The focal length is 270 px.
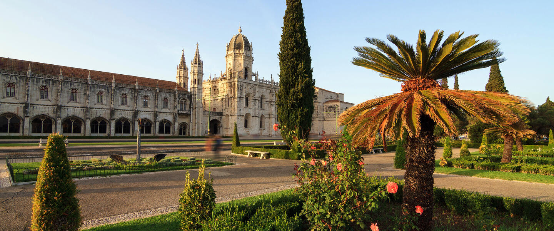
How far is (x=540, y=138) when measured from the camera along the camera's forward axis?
4284 cm

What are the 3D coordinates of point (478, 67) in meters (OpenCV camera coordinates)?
(4.13, -0.98, 5.54)

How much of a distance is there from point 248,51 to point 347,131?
2042 inches

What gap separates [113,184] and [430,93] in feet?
32.9

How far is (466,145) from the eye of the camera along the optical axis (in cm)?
1786

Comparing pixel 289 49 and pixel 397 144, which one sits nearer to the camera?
pixel 397 144

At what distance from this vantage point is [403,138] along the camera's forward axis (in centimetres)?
543

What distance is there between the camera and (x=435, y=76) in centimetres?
555

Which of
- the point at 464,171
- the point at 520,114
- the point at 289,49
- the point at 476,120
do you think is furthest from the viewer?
the point at 476,120

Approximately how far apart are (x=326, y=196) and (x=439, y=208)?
4.53 meters

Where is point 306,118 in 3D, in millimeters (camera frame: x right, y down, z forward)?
(2182, 214, 20031)

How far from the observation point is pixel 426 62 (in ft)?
17.3

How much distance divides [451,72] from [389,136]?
6.71 feet

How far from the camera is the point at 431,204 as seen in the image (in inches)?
195

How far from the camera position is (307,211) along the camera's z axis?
4.64 metres

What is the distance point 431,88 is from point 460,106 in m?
0.59

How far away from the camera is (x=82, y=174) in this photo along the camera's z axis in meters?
10.8

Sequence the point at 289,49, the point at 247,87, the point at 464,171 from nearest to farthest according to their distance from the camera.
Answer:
the point at 464,171 < the point at 289,49 < the point at 247,87

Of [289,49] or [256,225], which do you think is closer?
[256,225]

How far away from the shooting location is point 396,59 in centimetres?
576

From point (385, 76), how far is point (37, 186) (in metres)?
7.20

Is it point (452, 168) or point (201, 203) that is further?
point (452, 168)

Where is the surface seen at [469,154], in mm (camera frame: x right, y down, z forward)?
(13100, 2677, 18344)
